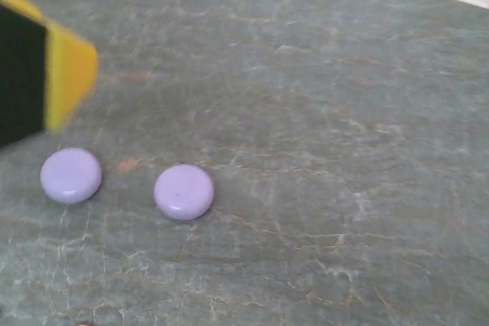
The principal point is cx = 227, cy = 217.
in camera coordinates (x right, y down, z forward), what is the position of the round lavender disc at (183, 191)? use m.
-0.036, -0.021, 0.344
